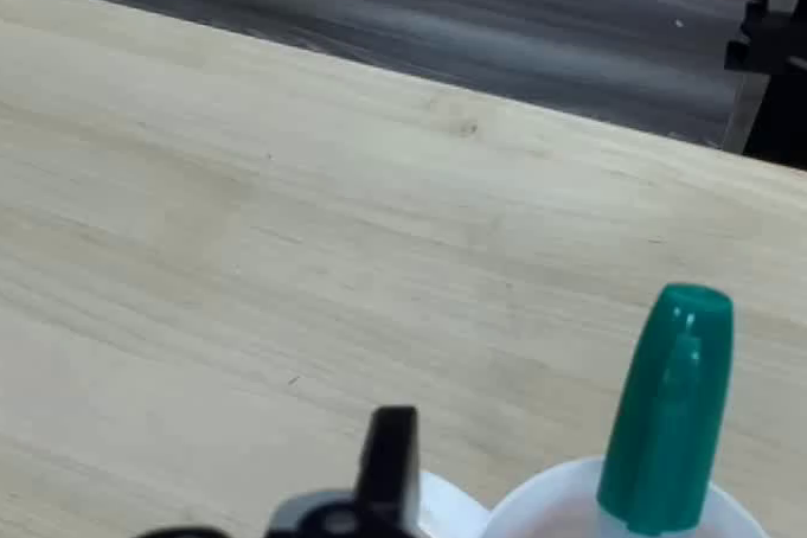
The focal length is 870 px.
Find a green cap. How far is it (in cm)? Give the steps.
Pixel: (663, 442)
Endpoints: (641, 533), (702, 287)
Apparent size = √((702 − 641)² + (533 − 287)²) = 253 px
Actual size ≈ 5.1 cm
Depth = focal length × actual size / apparent size = 870 × 5.1 / 253 = 17.5 cm
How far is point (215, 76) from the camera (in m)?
0.368
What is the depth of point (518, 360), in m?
0.301
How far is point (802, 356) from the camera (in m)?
0.296
